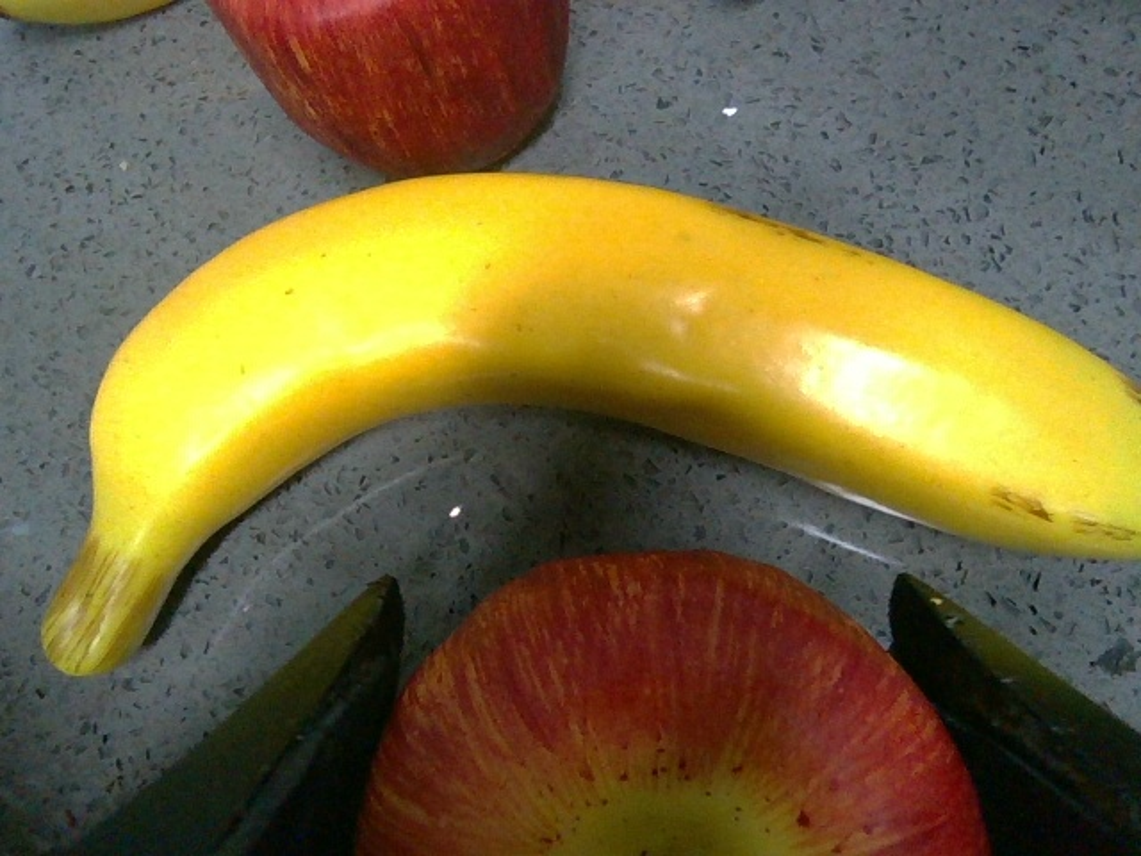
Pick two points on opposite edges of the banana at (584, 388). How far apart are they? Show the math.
True size ≈ 16.1 cm
Opposite edges: (91, 444), (1060, 336)
Size in the image = √((1060 − 91)² + (444 − 336)²) = 975 px
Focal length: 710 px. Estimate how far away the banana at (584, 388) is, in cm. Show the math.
Distance = focal length × true size ÷ size in the image = 710 × 16.1 ÷ 975 = 11.7 cm
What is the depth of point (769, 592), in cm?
7.3
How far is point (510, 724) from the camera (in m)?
0.067
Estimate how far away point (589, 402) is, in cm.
12.0
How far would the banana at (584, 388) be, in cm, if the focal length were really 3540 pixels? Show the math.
Distance = focal length × true size ÷ size in the image = 3540 × 16.1 ÷ 975 = 58.5 cm
